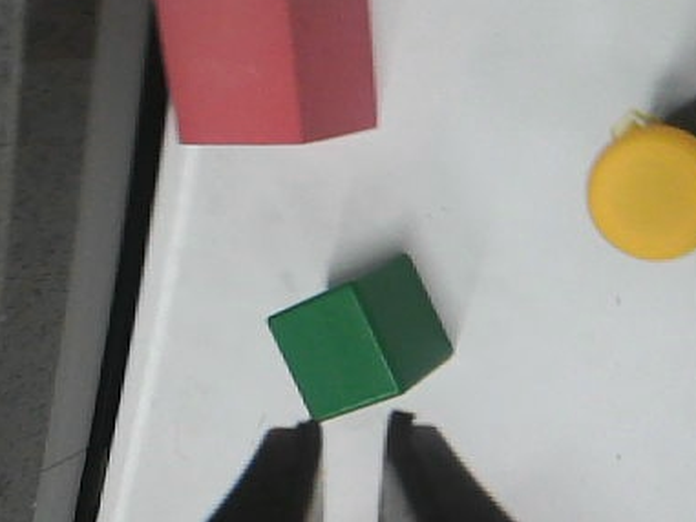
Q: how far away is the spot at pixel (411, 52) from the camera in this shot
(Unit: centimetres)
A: 35.5 cm
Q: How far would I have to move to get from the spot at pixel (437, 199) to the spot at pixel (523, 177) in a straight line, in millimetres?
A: 38 mm
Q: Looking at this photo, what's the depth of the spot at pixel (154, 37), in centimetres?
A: 40.2 cm
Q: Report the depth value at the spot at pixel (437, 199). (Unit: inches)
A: 14.4 in
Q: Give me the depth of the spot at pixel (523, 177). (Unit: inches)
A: 13.6 in
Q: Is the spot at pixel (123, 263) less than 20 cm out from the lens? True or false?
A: false
